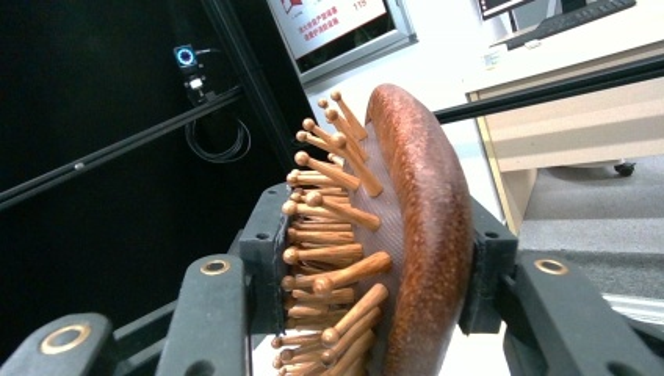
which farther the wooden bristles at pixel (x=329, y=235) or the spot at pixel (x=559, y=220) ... the spot at pixel (x=559, y=220)
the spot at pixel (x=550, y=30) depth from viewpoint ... 119.2 centimetres
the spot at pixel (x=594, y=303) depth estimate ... 6.3 centimetres
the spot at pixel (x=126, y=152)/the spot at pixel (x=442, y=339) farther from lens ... the spot at pixel (x=126, y=152)
